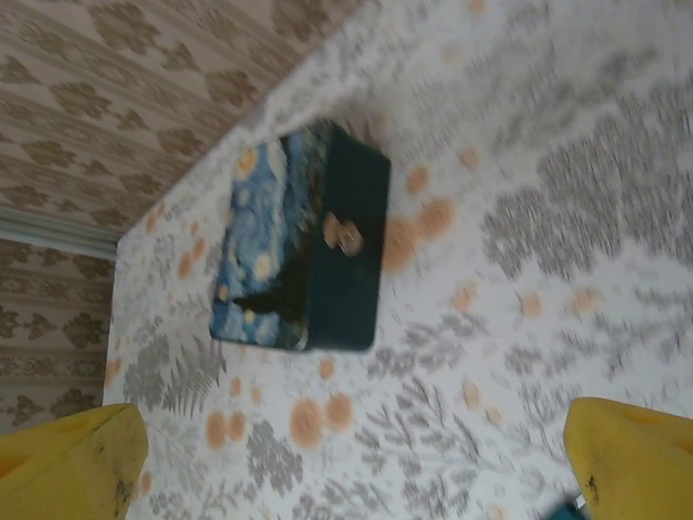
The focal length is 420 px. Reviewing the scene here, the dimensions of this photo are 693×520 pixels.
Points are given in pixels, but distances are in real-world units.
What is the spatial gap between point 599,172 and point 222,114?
512 mm

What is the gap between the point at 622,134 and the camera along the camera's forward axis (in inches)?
9.51

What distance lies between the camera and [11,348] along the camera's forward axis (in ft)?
2.330

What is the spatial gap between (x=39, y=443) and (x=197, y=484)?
45.7cm

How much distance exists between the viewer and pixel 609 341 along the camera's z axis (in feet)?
0.738

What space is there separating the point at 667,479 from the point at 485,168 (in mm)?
257

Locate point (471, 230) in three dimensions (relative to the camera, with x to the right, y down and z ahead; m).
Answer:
(0.085, -0.021, 0.296)

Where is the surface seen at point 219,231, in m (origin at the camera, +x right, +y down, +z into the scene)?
(-0.168, -0.037, 0.546)

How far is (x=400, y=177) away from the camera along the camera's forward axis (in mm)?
353

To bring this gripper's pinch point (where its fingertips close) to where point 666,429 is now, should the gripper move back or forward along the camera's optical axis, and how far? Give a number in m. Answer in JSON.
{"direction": "back", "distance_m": 0.020}

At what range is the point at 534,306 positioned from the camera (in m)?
0.256

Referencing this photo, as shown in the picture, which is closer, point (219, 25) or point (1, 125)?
point (219, 25)

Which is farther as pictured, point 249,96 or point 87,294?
point 87,294

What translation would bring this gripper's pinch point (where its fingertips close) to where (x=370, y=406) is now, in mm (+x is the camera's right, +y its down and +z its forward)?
(15, 77, 230)

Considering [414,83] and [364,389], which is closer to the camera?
[364,389]

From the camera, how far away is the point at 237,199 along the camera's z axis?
37.7cm

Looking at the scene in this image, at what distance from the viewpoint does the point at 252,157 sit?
37.4cm

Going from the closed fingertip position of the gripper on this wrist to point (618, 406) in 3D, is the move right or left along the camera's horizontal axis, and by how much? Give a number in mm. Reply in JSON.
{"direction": "right", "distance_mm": 53}

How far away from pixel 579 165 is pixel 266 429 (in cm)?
34.2

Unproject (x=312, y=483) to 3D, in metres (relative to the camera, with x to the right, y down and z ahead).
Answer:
(-0.031, 0.185, 0.347)

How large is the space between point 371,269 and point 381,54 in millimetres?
214

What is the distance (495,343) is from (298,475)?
8.28 inches

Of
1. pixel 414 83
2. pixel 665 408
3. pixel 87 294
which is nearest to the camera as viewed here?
pixel 665 408

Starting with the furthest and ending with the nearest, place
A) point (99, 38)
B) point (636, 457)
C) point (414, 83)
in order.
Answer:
point (99, 38) > point (414, 83) > point (636, 457)

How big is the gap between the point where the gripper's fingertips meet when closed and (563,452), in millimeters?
191

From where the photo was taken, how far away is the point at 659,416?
7.9 cm

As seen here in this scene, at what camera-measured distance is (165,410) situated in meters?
0.547
